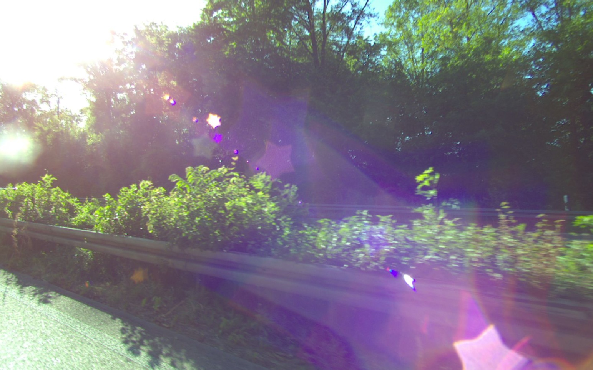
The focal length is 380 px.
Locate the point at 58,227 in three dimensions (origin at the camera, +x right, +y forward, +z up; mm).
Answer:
(-4536, 7072, -782)

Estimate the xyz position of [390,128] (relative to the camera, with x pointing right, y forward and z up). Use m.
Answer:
(5.21, 21.72, 3.06)

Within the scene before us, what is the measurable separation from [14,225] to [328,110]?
655 inches

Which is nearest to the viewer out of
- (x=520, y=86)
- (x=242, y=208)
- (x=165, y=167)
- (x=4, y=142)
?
(x=242, y=208)

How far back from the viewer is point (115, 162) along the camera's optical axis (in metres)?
39.7

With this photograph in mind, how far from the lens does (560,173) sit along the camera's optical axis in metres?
17.0

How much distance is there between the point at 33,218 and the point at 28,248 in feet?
10.4

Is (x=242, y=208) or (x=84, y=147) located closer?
(x=242, y=208)

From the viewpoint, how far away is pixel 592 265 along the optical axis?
2521 mm

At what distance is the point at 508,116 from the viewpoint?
17.4 metres

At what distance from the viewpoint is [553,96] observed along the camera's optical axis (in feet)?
54.2

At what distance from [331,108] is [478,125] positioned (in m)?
7.31

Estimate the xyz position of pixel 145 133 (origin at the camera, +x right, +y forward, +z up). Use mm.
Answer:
(-15539, 38483, 5108)

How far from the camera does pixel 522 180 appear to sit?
18013 millimetres

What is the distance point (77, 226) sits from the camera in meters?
7.14

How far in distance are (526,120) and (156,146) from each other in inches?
1200

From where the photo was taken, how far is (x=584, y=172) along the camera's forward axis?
16.8 metres

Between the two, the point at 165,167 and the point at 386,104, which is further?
the point at 165,167

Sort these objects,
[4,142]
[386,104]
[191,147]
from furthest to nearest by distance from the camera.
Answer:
[4,142] → [191,147] → [386,104]

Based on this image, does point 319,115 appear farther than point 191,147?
No

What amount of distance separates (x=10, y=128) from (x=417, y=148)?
8350cm

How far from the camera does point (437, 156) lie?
64.4ft

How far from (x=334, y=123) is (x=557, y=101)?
1000 centimetres
